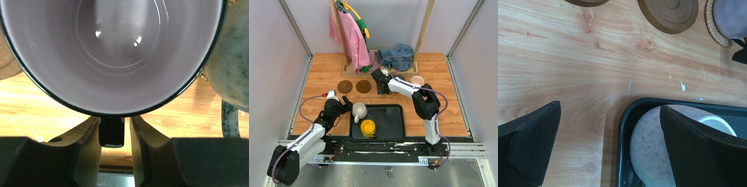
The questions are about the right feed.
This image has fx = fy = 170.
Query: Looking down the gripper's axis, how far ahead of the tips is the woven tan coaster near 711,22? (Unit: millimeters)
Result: 190 mm
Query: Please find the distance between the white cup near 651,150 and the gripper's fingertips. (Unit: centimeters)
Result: 5 cm
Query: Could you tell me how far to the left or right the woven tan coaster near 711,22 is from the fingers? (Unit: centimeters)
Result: right: 17 cm
